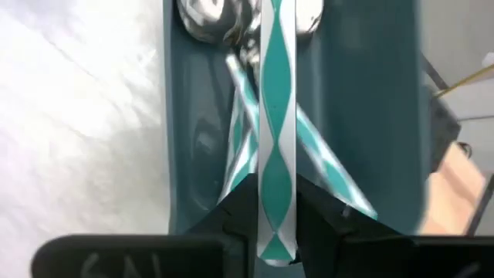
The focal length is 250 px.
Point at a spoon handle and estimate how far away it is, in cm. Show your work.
Position in the image: (276, 244)
Edge pixels: (258, 132), (295, 132)
Size in the image = 295 - 258 = 37 px
Actual size ~ 1.2 cm
Distance from the camera = focal length * actual size / size in the image = 250 * 1.2 / 37 = 8.1 cm
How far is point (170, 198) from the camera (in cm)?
16.3
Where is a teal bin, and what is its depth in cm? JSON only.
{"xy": [363, 101], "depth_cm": 17.1}
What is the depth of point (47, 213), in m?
0.143
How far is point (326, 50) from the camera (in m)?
0.193
